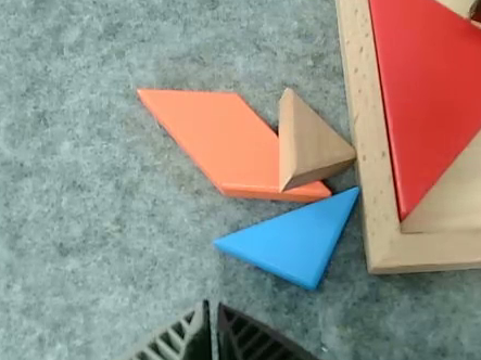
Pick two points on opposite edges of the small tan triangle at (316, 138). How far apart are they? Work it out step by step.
Actual span ≈ 1.9 cm
Edge pixels: (279, 140), (341, 138)
Apparent span = √((341 - 279)² + (140 - 138)²) = 62 px
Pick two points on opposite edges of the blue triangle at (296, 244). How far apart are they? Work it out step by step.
Actual span ≈ 2.4 cm
Edge pixels: (285, 214), (313, 288)
Apparent span = √((313 - 285)² + (288 - 214)²) = 79 px
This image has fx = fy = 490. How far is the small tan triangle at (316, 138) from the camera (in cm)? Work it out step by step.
Depth = focal length × actual span / apparent span = 490 × 1.9 / 62 = 15.0 cm
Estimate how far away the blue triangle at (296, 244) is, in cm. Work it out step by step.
Depth = focal length × actual span / apparent span = 490 × 2.4 / 79 = 14.9 cm
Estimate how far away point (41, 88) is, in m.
0.18
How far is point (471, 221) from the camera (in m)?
0.15
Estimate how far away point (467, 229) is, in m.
0.15
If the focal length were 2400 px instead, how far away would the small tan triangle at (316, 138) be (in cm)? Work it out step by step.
Depth = focal length × actual span / apparent span = 2400 × 1.9 / 62 = 73.5 cm
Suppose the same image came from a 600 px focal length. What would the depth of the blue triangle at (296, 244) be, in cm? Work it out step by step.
Depth = focal length × actual span / apparent span = 600 × 2.4 / 79 = 18.2 cm
